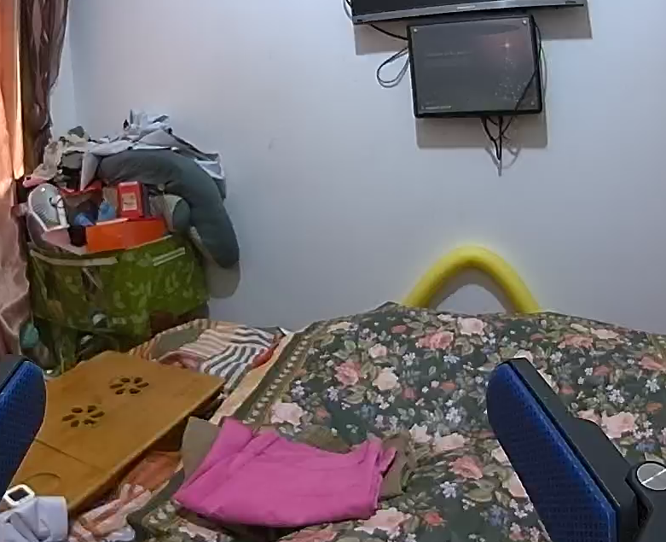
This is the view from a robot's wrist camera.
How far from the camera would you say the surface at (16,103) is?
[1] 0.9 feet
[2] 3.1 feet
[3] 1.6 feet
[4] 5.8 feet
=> [4]
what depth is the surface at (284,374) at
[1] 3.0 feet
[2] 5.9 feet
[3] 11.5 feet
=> [1]
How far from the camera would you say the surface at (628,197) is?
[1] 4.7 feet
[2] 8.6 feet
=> [1]
